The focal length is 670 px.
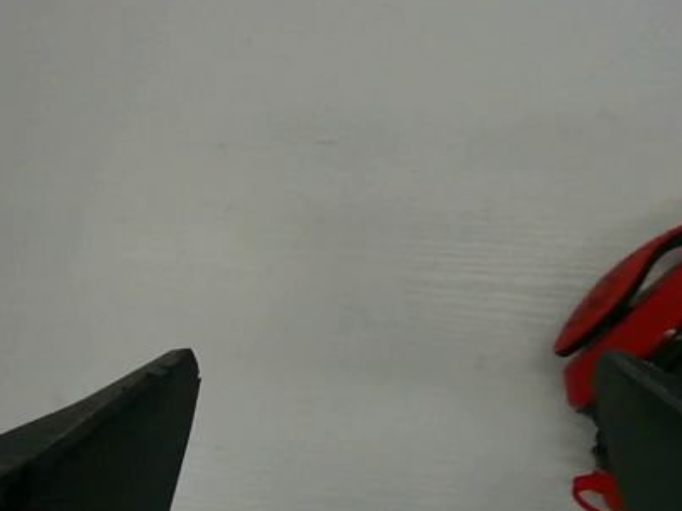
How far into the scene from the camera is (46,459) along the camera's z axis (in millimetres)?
90

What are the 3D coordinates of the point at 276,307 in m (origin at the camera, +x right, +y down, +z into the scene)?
(-0.034, 0.028, 0.363)

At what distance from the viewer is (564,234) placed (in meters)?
0.34

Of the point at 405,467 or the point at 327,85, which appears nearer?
the point at 405,467

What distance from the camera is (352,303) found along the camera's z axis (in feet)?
1.16

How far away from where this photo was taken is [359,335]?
350 mm

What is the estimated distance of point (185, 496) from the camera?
1.169 ft

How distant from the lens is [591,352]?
0.26m

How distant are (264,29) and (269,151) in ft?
0.25

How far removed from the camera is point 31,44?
428mm

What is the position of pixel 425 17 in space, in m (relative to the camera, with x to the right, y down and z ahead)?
(0.048, -0.135, 0.373)

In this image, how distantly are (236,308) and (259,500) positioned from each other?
10.0cm

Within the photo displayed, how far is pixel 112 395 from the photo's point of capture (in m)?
0.12

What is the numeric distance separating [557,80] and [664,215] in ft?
0.30

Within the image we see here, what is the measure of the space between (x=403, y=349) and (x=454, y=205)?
0.08m

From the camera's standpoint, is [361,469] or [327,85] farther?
[327,85]

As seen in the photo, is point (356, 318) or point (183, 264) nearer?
point (356, 318)

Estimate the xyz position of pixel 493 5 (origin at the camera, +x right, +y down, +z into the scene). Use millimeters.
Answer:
(86, -140, 366)

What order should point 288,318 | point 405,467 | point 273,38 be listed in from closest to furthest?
point 405,467 → point 288,318 → point 273,38

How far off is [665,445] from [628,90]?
0.28m

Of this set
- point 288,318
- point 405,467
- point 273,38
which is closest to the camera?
point 405,467

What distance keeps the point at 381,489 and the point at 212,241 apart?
0.531 ft

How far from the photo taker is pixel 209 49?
40.0 cm
